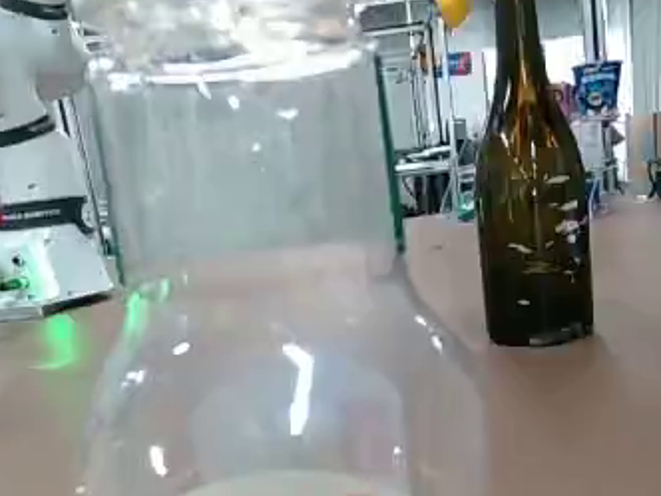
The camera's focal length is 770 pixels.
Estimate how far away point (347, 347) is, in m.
0.101
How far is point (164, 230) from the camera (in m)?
0.097
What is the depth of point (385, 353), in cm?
10.3
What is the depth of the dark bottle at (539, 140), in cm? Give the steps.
Real size ≈ 6.7 cm
Edge pixels: (483, 144), (574, 138)
Apparent size = √((574 − 483)² + (144 − 138)²) = 91 px
Depth = focal length × real size / apparent size = 770 × 6.7 / 91 = 56.7 cm
